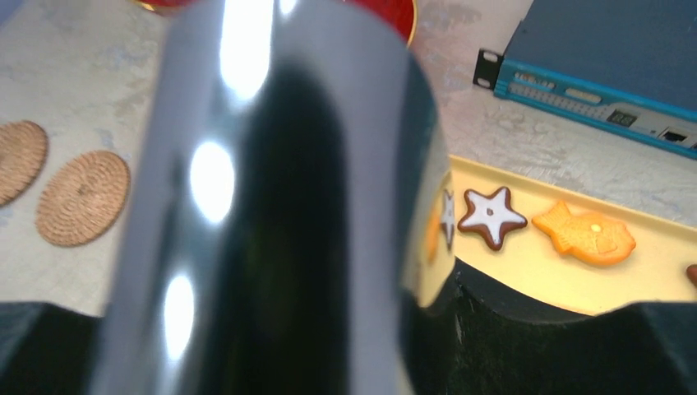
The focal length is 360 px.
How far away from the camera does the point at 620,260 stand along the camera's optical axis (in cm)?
23.6

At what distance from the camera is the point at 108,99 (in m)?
0.395

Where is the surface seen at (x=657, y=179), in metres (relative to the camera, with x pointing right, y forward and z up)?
(0.226, 0.264, 0.018)

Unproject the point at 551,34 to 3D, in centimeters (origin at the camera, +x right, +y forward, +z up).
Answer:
(15.4, 27.8, 13.3)

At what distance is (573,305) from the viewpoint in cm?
24.0

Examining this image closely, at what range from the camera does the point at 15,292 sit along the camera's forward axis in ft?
1.054

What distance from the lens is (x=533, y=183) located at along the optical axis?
0.878ft

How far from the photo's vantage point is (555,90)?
0.899ft

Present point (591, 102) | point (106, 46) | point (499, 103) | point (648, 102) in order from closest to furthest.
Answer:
point (648, 102)
point (591, 102)
point (499, 103)
point (106, 46)

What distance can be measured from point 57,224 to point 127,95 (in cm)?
15.4

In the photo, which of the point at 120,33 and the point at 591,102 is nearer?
the point at 591,102

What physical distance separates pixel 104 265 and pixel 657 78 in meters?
0.466

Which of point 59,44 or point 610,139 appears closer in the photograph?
point 610,139

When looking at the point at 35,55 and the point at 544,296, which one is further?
the point at 35,55

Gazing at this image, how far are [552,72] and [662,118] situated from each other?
0.082 meters

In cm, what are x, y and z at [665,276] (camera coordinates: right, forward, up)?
(20.8, 23.7, -4.9)

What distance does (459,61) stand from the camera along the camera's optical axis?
1.099 feet

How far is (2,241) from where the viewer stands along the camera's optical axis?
0.345m

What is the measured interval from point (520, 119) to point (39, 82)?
54.1 cm

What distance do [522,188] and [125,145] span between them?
0.381 m

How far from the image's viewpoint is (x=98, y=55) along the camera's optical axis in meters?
0.427

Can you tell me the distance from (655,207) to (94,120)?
530 millimetres

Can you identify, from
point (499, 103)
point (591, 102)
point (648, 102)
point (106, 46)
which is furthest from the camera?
point (106, 46)
